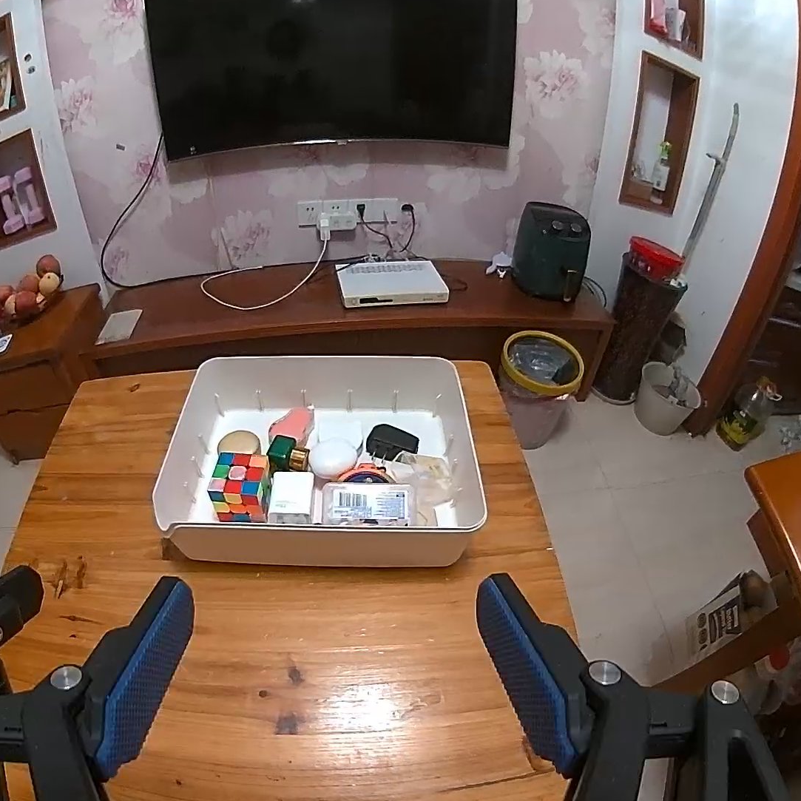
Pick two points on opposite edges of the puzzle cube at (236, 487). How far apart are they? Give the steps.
Physical span ≈ 6.3 cm
Opposite edges: (208, 487), (269, 487)
Span in the image = 269 − 208 = 61 px
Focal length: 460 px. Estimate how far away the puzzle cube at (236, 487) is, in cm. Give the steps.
Distance = focal length × physical span ÷ span in the image = 460 × 6.3 ÷ 61 = 47.5 cm
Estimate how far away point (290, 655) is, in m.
0.39
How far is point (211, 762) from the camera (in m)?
0.33
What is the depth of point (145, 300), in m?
1.42
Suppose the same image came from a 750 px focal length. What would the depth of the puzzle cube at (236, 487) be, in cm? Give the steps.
Distance = focal length × physical span ÷ span in the image = 750 × 6.3 ÷ 61 = 77.5 cm
